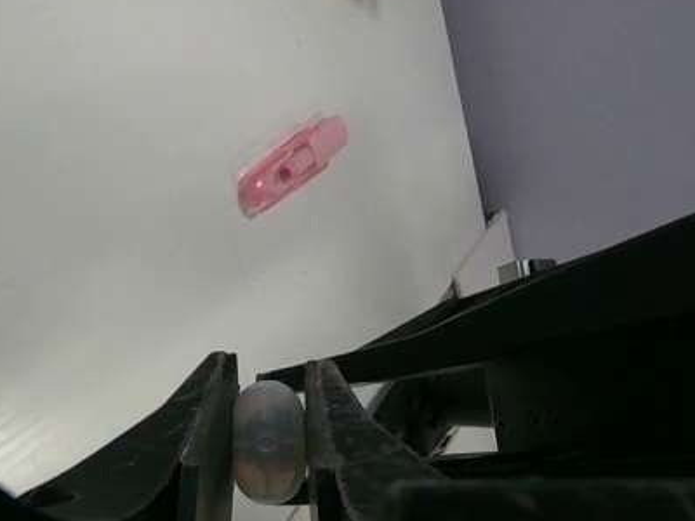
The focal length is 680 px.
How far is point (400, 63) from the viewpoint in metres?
0.560

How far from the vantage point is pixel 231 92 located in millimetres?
356

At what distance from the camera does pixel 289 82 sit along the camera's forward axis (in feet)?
1.333

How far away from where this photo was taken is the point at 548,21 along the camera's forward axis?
2.251 feet

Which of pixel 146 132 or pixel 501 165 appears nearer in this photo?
pixel 146 132

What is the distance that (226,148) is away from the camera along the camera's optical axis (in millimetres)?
348

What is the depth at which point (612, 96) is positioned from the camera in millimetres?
689

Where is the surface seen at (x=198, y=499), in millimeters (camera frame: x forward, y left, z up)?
(70, 16, -25)

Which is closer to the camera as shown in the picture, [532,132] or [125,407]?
[125,407]

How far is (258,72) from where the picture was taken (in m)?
0.377

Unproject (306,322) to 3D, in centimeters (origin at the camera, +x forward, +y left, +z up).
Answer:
(40.1, 2.5, -3.7)

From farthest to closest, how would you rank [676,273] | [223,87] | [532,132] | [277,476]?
1. [532,132]
2. [223,87]
3. [676,273]
4. [277,476]

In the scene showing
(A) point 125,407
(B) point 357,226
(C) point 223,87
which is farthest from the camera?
(B) point 357,226

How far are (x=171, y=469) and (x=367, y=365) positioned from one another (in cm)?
8.5

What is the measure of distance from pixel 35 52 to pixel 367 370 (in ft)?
0.595

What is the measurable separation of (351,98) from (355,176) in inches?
2.17

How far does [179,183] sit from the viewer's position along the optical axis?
12.36 inches

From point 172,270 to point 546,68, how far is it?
0.524m

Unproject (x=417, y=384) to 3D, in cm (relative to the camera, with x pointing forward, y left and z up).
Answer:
(51.6, -5.3, -9.4)

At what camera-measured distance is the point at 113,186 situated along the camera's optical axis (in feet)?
0.910

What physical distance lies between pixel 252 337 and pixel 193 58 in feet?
0.470

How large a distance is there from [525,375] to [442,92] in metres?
0.493
